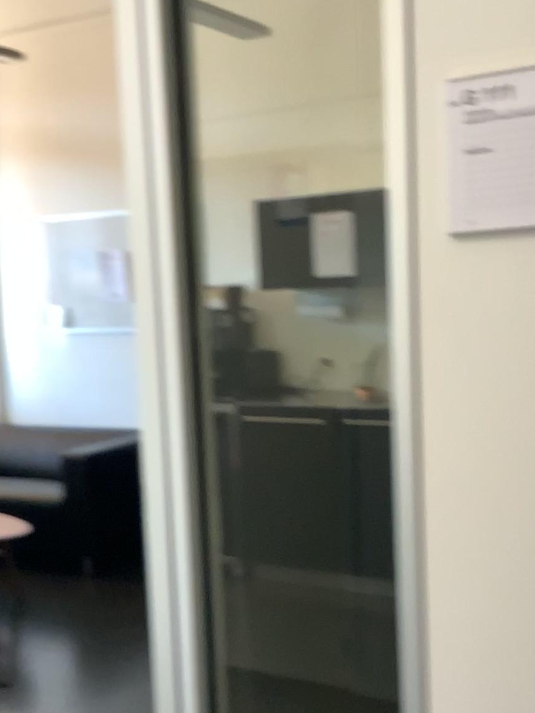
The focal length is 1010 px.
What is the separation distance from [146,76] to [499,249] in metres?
0.68

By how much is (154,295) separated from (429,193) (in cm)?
53

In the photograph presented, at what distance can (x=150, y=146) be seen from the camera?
1.72 metres

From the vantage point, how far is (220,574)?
1770 mm

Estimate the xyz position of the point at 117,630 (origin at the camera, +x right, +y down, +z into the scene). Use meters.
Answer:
(-0.65, 1.18, 4.32)

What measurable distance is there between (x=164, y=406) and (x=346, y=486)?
296 centimetres

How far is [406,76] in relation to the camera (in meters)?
1.44

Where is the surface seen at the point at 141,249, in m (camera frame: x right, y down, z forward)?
(-0.22, -0.18, 1.75)

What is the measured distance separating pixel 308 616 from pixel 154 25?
10.1ft

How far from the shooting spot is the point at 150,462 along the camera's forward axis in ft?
5.79

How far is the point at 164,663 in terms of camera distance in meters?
1.77

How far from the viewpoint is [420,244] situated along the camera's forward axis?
4.75 feet

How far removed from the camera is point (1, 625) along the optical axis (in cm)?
432

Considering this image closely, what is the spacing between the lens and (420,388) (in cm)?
147

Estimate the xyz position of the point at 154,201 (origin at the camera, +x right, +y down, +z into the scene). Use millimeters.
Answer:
(-190, -261, 1732)

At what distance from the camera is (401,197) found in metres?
1.45
